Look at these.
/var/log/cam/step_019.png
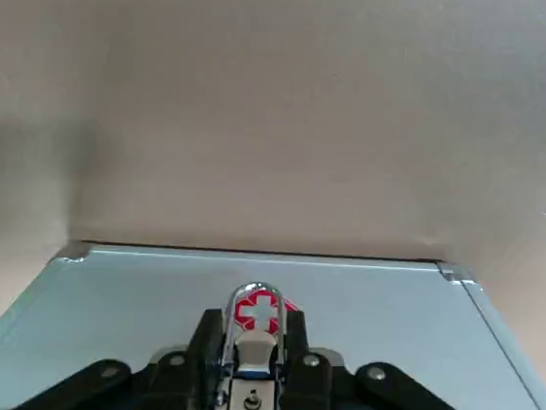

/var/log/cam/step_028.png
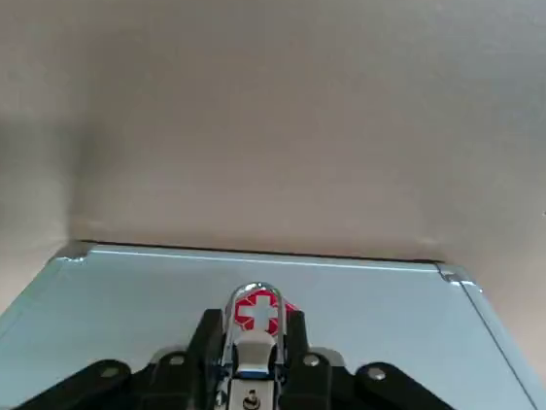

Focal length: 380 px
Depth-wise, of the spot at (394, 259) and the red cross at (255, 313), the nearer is the red cross at (255, 313).
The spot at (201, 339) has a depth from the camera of 12 cm.
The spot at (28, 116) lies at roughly 19 cm from the camera.
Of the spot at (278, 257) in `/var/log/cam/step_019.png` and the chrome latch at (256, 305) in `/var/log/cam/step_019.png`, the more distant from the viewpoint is the spot at (278, 257) in `/var/log/cam/step_019.png`.
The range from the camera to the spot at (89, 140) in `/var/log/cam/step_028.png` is 20 cm.
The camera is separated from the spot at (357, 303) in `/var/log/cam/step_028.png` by 19 cm.
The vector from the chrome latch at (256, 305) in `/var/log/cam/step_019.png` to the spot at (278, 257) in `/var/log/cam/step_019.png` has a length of 5 cm.
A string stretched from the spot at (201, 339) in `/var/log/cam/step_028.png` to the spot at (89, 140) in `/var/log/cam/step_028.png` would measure 13 cm.
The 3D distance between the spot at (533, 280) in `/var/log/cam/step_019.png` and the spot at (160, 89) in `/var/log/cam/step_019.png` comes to 25 cm.
